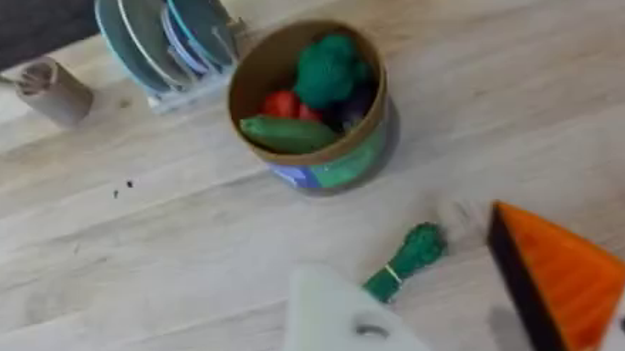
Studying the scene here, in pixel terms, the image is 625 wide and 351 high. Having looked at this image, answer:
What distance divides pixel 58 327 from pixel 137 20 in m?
0.32

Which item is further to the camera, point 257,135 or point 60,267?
point 60,267

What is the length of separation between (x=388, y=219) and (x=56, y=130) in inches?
17.13

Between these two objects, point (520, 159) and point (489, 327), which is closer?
point (489, 327)

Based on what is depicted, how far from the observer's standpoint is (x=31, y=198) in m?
0.62

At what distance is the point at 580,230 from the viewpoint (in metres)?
0.42

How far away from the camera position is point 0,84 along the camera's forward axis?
590 mm

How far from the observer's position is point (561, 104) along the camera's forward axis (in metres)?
0.47

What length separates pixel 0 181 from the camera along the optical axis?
0.64 metres

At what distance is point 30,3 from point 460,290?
2.47 meters

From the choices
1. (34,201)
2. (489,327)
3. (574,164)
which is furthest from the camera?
(34,201)

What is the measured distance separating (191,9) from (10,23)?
218.3 centimetres

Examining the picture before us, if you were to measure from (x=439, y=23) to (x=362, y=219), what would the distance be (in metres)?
0.23

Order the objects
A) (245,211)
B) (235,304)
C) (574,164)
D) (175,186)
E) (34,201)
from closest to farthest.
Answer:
(574,164)
(235,304)
(245,211)
(175,186)
(34,201)

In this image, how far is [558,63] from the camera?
488 mm

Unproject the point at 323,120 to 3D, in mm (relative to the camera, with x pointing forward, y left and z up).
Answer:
(475, -10, 50)

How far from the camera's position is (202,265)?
1.682 ft

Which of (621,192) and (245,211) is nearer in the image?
(621,192)

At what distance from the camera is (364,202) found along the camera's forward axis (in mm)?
489

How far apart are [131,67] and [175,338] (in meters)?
0.27

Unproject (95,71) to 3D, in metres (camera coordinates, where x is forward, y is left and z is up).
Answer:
(0.673, 0.274, 0.131)

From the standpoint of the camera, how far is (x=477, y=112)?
492 mm

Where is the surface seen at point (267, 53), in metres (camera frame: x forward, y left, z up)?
(0.486, 0.041, 0.113)
